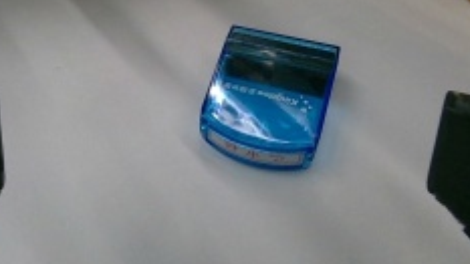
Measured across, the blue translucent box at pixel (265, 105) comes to 46 mm.
